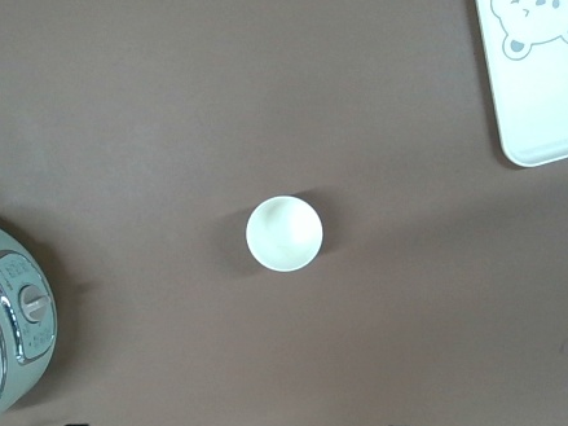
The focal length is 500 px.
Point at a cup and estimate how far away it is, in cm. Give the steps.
Location: (285, 233)
Endpoints: (250, 251), (319, 216)
Apparent size = √((319 - 250)² + (251 - 216)²) = 77 px
Real size ≈ 9.0 cm
Distance from the camera = focal length · real size / apparent size = 500 · 9.0 / 77 = 58.4 cm
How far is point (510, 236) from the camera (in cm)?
58.8
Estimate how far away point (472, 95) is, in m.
0.56
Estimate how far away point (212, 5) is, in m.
0.54
